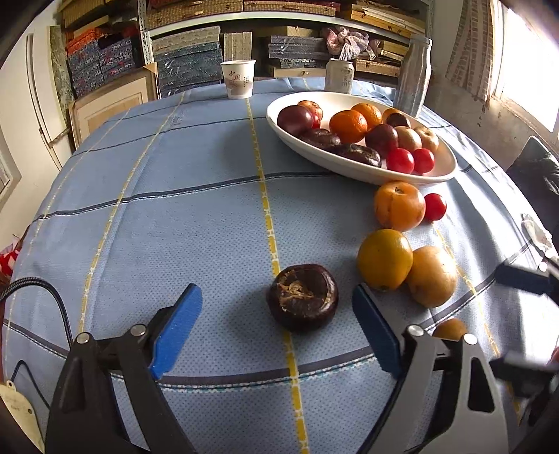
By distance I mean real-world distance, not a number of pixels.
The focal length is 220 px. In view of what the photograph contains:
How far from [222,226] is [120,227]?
0.347ft

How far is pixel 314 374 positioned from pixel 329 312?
0.127 ft

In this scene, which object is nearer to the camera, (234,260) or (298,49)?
(234,260)

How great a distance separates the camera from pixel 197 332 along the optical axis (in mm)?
114

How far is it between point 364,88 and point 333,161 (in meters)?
0.51

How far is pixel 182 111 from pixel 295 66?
1030 millimetres

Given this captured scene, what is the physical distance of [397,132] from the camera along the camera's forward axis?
0.689 feet

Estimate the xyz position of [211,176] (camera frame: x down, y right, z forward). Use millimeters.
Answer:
(-55, -65, 206)

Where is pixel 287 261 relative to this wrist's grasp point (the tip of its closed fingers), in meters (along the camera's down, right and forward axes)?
(-0.014, 0.008, 0.015)

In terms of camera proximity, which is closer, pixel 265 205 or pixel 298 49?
pixel 265 205

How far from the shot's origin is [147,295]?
126 millimetres

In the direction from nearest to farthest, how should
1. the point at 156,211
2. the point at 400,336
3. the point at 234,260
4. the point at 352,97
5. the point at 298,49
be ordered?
1. the point at 400,336
2. the point at 234,260
3. the point at 156,211
4. the point at 352,97
5. the point at 298,49

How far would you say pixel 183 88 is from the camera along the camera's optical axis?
3.249 feet

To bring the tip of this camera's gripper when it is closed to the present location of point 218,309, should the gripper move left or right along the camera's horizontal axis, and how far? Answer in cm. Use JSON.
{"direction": "left", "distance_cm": 3.6}

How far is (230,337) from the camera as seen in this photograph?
113 millimetres

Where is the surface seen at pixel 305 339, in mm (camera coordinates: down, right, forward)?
(63, 17, 113)

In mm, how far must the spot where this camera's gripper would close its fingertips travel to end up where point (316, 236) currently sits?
51

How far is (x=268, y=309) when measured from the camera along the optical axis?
12.5 cm

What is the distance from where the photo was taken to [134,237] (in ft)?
0.52

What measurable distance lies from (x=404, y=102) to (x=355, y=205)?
0.40 meters

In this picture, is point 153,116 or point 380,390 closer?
point 380,390

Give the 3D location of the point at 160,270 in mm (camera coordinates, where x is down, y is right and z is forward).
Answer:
(30, -85, 139)

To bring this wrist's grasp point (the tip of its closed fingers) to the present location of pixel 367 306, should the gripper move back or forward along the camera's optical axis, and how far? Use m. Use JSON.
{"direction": "back", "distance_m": 0.037}

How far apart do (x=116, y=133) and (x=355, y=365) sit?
50.6 centimetres

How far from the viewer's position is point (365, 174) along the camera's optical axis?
0.16 metres

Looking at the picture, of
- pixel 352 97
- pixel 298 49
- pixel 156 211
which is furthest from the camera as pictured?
pixel 298 49

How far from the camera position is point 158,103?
1.352ft
